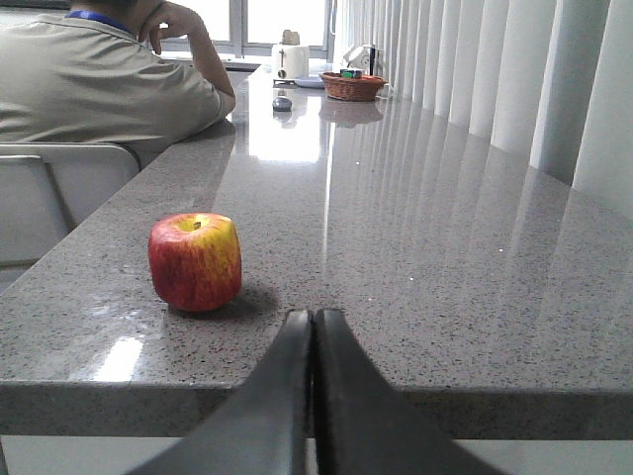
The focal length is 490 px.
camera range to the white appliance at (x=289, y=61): 86.4 in.
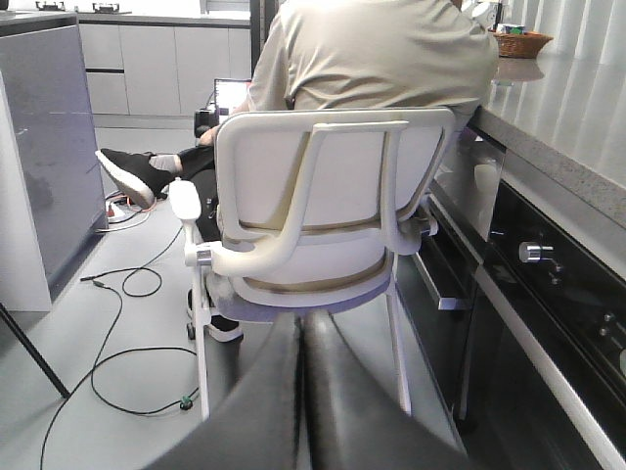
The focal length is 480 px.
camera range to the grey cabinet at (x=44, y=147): 64.2 in.
